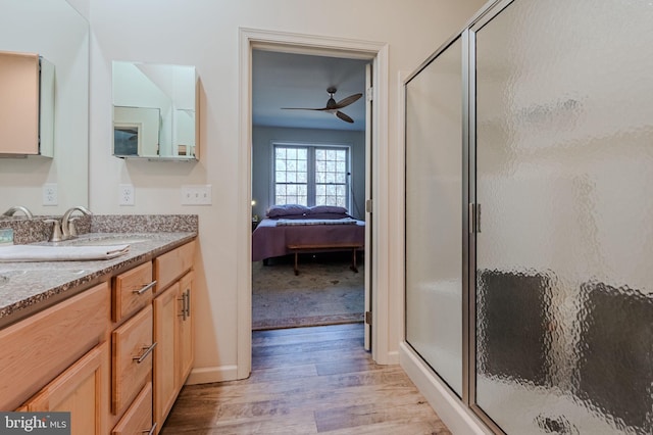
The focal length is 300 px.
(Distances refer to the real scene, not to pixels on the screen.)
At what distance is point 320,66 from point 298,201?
352cm

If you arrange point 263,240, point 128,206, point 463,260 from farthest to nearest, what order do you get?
1. point 263,240
2. point 128,206
3. point 463,260

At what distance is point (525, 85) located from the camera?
1.02 metres

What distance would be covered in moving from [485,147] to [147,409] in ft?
5.38

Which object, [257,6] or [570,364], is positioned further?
[257,6]

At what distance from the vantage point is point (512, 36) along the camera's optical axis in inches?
42.1

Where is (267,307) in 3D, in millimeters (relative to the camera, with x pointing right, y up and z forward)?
(-568, -874, 2877)

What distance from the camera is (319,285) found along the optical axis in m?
3.61

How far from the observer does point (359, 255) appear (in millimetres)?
5031

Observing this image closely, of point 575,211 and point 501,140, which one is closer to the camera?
point 575,211

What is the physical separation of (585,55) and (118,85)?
6.50ft

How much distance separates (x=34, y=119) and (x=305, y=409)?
1.84m

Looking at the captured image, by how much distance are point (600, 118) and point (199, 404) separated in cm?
198

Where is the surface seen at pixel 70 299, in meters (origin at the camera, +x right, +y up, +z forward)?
(-0.59, -0.19, 0.68)

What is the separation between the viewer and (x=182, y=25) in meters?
1.68

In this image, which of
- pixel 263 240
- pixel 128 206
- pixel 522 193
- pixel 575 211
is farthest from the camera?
pixel 263 240

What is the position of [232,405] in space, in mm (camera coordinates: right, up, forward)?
(-481, -960, 1516)

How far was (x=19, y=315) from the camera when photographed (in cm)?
55

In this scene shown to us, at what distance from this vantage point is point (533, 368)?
100cm

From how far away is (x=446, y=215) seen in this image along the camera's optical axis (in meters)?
1.48

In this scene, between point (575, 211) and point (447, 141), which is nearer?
point (575, 211)

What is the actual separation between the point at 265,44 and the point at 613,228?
1834 millimetres

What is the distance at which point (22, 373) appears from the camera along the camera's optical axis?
1.79 feet
